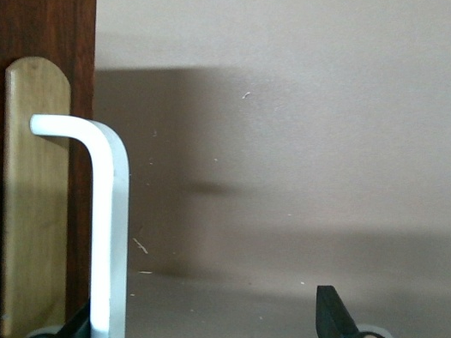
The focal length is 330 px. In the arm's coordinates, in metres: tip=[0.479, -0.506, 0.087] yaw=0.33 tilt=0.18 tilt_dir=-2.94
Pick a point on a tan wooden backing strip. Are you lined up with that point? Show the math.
Tan wooden backing strip: at (30, 208)
Going straight down, the gripper lands at: (251, 240)
Gap right in the picture ≈ -0.056 m
Gap up in the picture ≈ 0.052 m
Picture right, in the arm's axes = (cos(yaw), sin(yaw)) = (cos(0.33), sin(0.33)) = (0.946, 0.324)
Picture up, in the arm's axes = (-sin(yaw), cos(yaw)) = (-0.324, 0.946)
Move = gap right × picture right + gap up × picture up = -0.056 × (0.946, 0.324) + 0.052 × (-0.324, 0.946) = (-0.070, 0.031) m
New position = tip + move = (0.479, -0.506) + (-0.070, 0.031) = (0.409, -0.475) m
Distance to move = √((-0.070)² + 0.031²) = 0.077 m
Lined up (within 0.02 m)? 0.077 ≥ 0.02, so no
